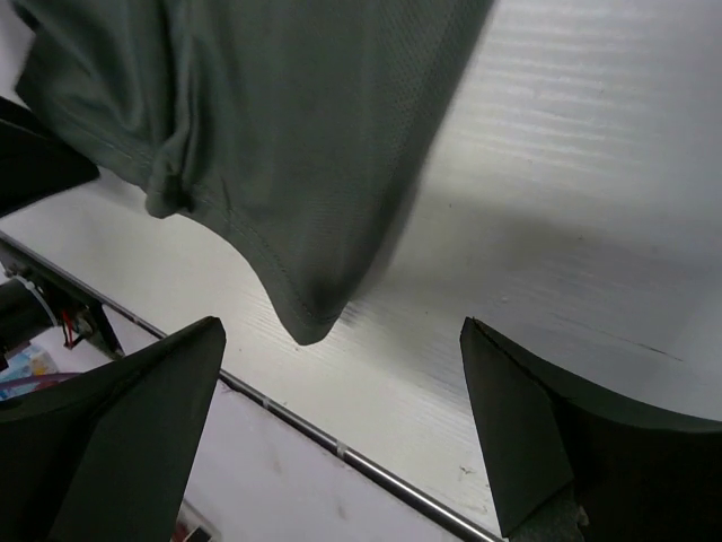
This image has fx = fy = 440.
does the gripper's pointing line pass within 22 millimetres of the grey cloth @ (276, 123)
(a) Yes
(b) No
=> (b) No
Moving forward 100 millimetres along where it's aimed, does the hand stay short of the grey cloth @ (276, 123)?
(a) No
(b) Yes
=> (a) No
